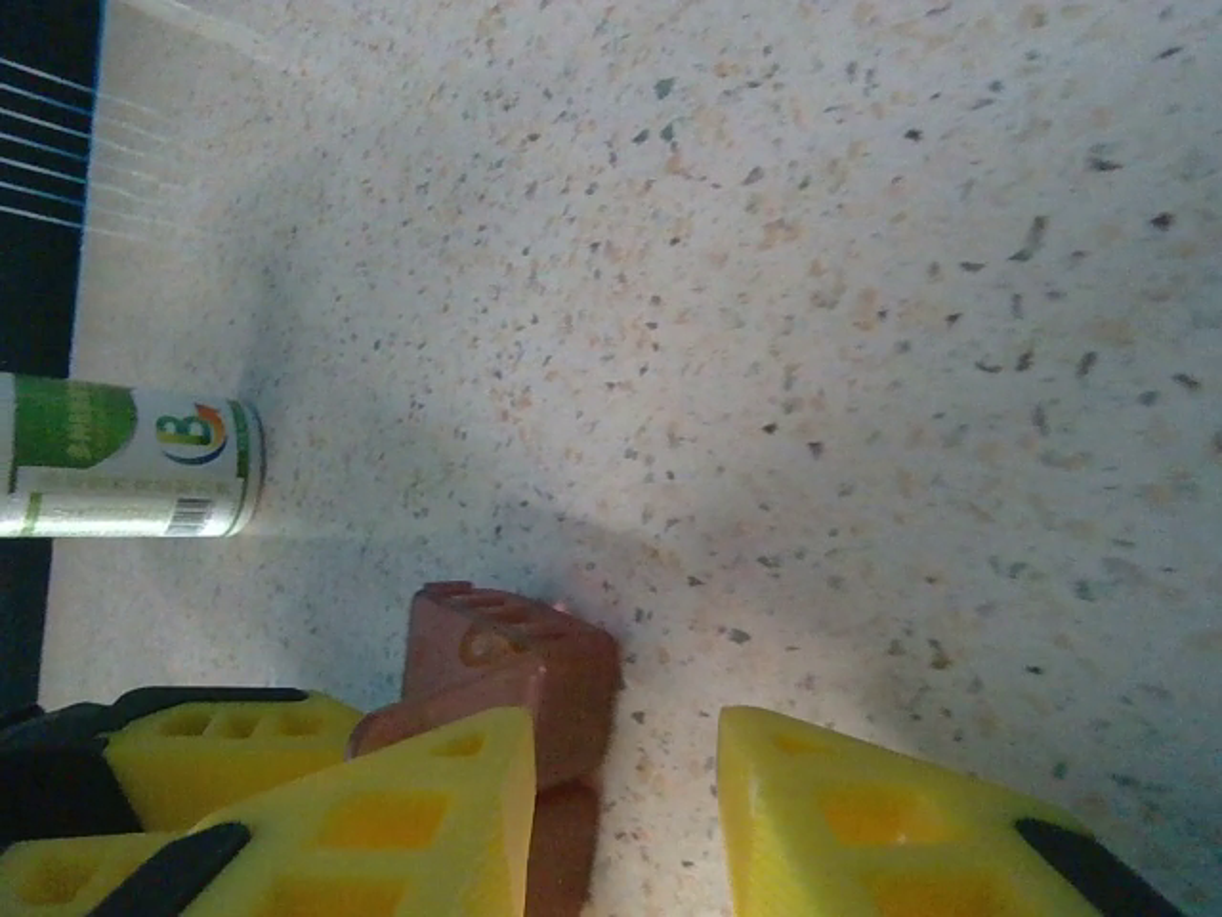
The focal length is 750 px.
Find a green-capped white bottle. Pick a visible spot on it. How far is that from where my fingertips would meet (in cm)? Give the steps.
Where the fingertips would meet: at (624, 744), depth ≈ 9.3 cm
Green-capped white bottle: at (100, 459), depth ≈ 22.7 cm
Ahead = object depth - fingertip depth = 22.7 - 9.3 = 13.4 cm
Right of the fingertips ≈ -15.9 cm
Down from the fingertips ≈ -3.7 cm
Distance = √(ahead² + right² + down²) = √(13.4² + (-15.9)² + (-3.7)²) = 21.1 cm
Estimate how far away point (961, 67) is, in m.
0.095
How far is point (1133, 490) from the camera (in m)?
0.080
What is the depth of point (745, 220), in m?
0.119
